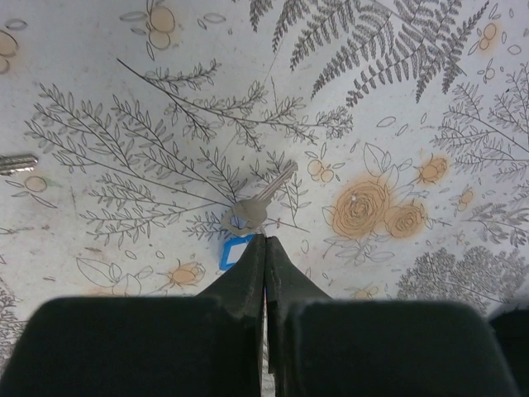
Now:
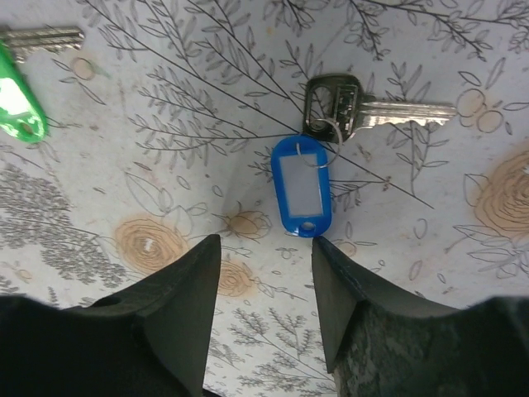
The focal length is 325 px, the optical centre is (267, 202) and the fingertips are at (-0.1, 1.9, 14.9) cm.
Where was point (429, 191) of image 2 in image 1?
[304, 222]
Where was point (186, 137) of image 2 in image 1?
[131, 220]
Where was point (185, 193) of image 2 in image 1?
[132, 262]
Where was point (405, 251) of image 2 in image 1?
[299, 263]
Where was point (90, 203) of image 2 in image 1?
[39, 292]
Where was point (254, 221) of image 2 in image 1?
[192, 270]
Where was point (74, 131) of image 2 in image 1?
[24, 234]
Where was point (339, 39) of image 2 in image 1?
[233, 142]
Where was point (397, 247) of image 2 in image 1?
[293, 263]
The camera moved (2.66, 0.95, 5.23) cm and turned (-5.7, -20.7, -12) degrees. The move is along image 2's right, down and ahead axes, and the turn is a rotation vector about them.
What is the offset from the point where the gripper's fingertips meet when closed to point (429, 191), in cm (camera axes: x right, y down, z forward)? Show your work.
Match in image 1: (304, 222)
Lens distortion: small
Corrected for the turn = (304, 222) rotated by (5.7, 20.7, 12) degrees = (431, 211)
Parallax in y = 211 − 191 = 20 px
Pixels from centre = 211 − 202 = 9 px
Depth = (focal length × move down − pixels from centre × move ahead) / parallax = (325 × 0.95 − 9 × 5.23) / 20 = (308.75 − 47.07) / 20 = 261.68 / 20 = 13.1 cm
Right of the camera = (x − centre x) × depth / focal length = (429 − 267) × 13.1 / 325 = 6.5 cm
Down from the camera = (y − centre y) × depth / focal length = (191 − 202) × 13.1 / 325 = -0.4 cm
Offset = (right, down, depth) − fingertips = (6.5, -0.4, 13.1) − (-0.1, 1.9, 14.9) = (6.6, -2.3, -1.8) cm
Would closing now pinch that exact spot? no
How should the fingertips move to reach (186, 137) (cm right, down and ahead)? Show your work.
Match in image 1: (131, 220)
Lens distortion: small
Corrected for the turn = (131, 220) rotated by (5.7, 20.7, 12) degrees = (257, 173)
Parallax in x = 257 − 186 = 71 px
Pixels from centre = 257 − 267 = -10 px
Depth = (focal length × move right − pixels from centre × move ahead) / parallax = (325 × 2.66 − (-10) × 5.23) / 71 = (864.5 − (-52.3)) / 71 = 916.8 / 71 = 12.9 cm
Right of the camera = (x − centre x) × depth / focal length = (186 − 267) × 12.9 / 325 = -3.2 cm
Down from the camera = (y − centre y) × depth / focal length = (137 − 202) × 12.9 / 325 = -2.6 cm
Offset = (right, down, depth) − fingertips = (-3.2, -2.6, 12.9) − (-0.1, 1.9, 14.9) = (-3.1, -4.5, -2.0) cm
Would closing now pinch that exact spot? no
